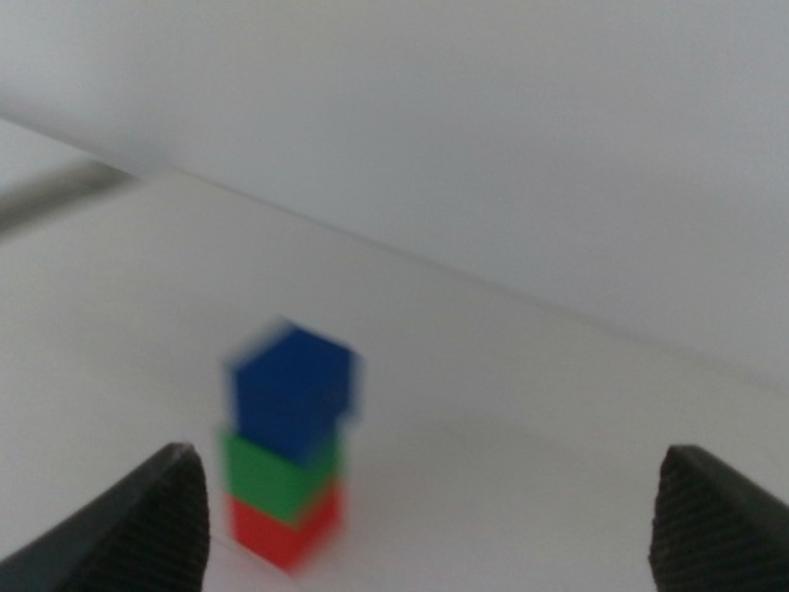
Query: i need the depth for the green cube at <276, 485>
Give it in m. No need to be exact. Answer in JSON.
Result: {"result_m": 0.41}
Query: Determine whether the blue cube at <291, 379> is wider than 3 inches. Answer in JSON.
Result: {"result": false}
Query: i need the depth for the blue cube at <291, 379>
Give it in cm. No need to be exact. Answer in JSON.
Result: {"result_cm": 38}
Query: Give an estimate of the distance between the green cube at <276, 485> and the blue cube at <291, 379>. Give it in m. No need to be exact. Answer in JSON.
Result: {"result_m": 0.07}
